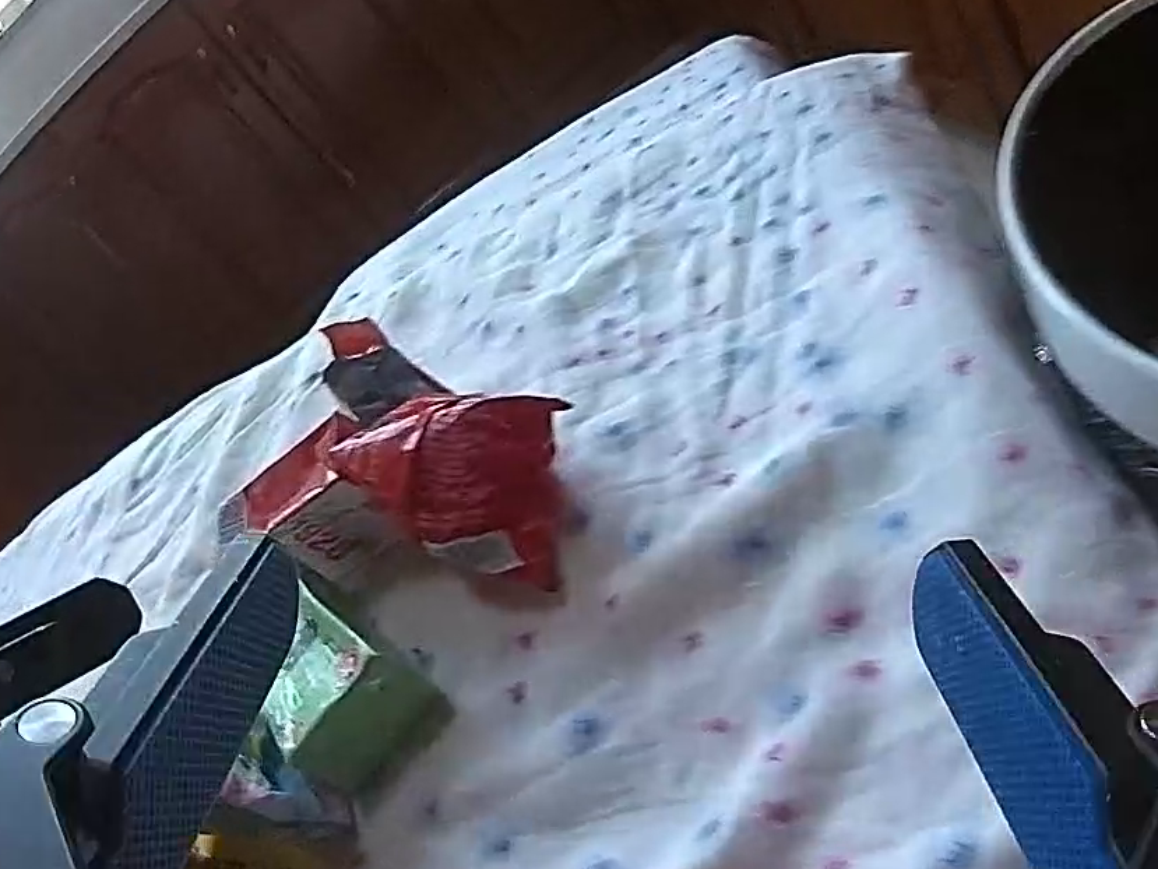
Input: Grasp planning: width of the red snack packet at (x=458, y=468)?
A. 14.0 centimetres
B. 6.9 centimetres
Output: B. 6.9 centimetres
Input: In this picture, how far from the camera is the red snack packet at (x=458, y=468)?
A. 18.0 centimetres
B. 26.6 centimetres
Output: B. 26.6 centimetres
